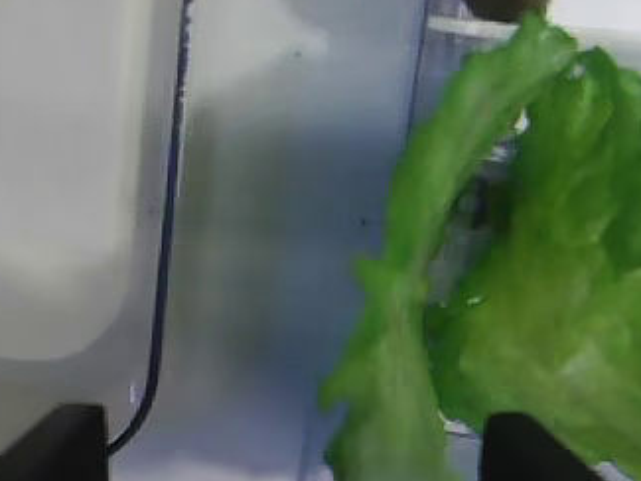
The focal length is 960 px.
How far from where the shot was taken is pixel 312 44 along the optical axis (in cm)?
23.0

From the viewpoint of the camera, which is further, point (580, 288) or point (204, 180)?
point (204, 180)

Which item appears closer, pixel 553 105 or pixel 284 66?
pixel 553 105

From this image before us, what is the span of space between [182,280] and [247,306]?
0.059 ft

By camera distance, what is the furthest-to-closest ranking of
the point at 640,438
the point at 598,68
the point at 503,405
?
the point at 503,405
the point at 640,438
the point at 598,68

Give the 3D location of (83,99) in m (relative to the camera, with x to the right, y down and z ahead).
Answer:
(-0.058, -0.035, 0.237)

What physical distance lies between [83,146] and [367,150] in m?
0.071

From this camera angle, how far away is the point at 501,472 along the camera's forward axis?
10.8 centimetres

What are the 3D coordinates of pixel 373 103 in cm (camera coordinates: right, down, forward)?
(1.3, -3.3, 23.1)

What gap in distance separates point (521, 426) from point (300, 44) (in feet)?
0.453

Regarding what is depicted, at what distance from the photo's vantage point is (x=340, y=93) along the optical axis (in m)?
0.232

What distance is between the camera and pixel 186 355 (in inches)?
9.84

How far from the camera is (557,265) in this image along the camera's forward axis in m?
0.173

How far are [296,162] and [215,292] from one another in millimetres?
40

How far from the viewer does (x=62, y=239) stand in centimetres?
24.6

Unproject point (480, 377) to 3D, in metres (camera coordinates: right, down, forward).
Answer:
(0.034, 0.029, 0.205)

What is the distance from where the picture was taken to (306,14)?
22.9 cm

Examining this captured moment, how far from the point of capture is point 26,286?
0.250 metres

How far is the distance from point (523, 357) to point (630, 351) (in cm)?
3.2

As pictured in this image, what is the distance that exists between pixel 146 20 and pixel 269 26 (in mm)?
30

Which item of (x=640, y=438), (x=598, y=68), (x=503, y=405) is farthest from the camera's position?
(x=503, y=405)

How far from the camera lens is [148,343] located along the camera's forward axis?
0.251 meters

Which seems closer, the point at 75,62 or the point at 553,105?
the point at 553,105
